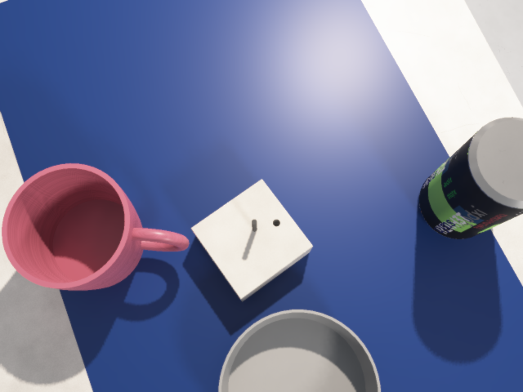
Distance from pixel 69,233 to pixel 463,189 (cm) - 32.6cm
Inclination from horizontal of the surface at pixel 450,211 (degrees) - 90°
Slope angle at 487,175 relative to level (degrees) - 2°
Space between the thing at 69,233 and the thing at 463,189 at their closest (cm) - 20.3cm
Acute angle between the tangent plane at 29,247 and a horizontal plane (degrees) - 86°
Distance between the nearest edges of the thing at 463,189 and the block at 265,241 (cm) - 10.6cm
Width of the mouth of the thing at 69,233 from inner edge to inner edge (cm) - 8.7cm
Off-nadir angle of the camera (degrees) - 15°
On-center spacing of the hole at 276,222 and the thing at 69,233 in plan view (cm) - 15.7cm
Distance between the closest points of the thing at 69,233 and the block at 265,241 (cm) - 0.8cm
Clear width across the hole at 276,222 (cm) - 0.6cm
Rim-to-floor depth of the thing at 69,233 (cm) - 7.2cm
